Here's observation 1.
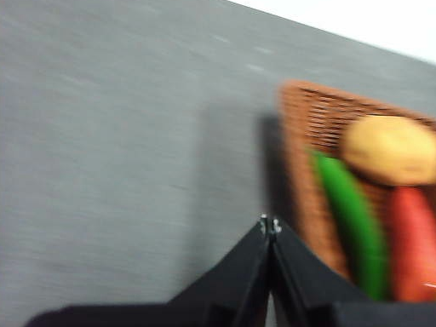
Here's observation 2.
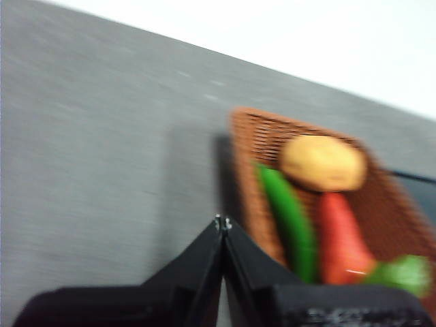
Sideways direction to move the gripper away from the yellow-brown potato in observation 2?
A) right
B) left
B
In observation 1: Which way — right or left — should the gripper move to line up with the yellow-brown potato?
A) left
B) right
B
